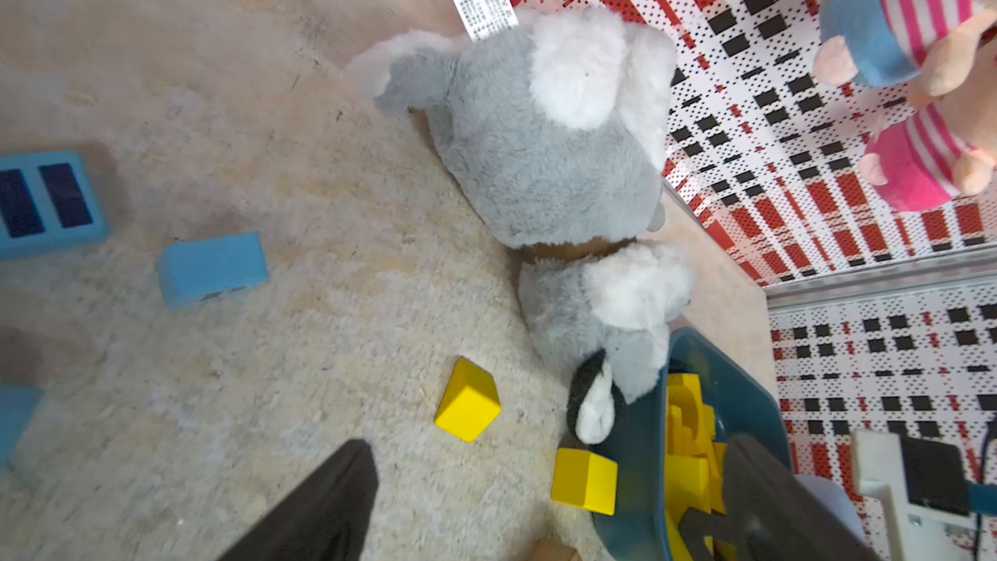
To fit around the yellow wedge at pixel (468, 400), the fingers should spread 1.3 inches.
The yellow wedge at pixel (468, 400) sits 9.1 inches from the camera.
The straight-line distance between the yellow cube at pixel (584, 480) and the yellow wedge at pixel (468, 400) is 3.8 inches.
